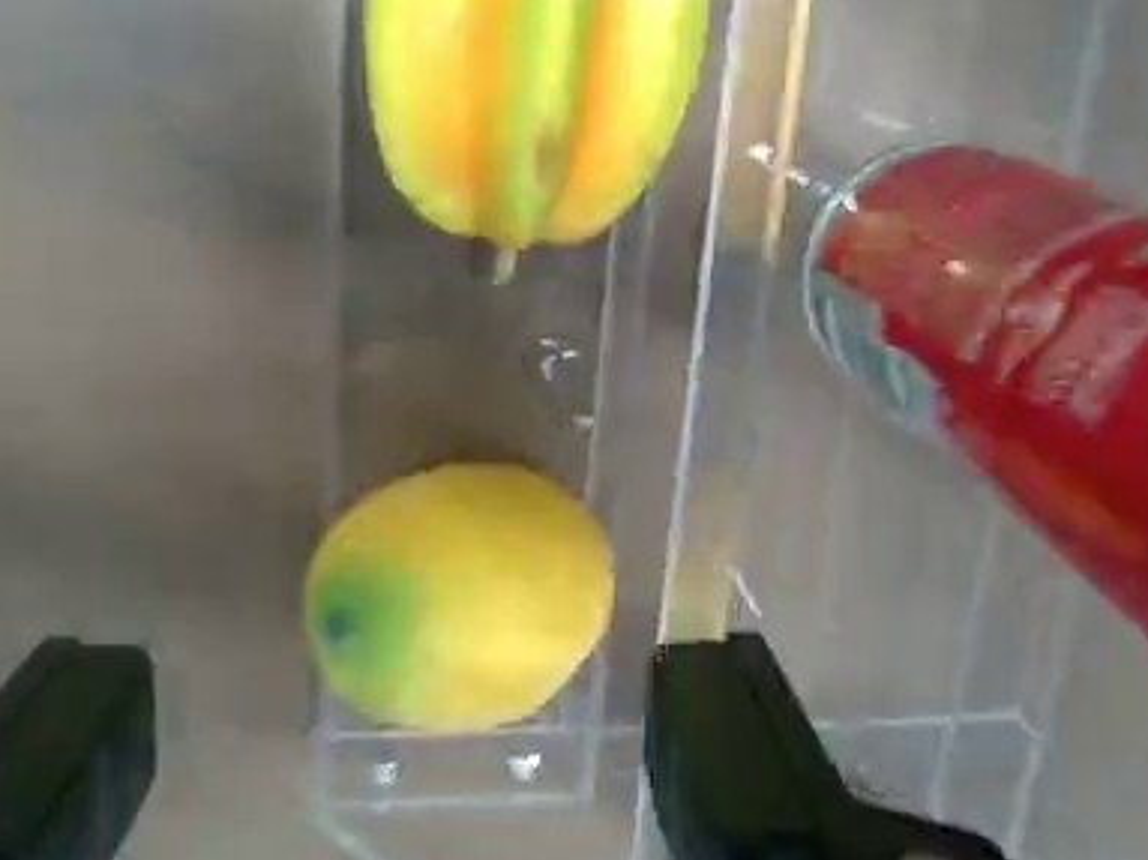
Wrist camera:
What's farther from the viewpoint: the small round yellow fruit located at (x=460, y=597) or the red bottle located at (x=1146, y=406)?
small round yellow fruit
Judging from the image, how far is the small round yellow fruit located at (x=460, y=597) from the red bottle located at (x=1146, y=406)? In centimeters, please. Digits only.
15.2
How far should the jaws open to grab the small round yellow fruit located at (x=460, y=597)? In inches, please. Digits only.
2.8
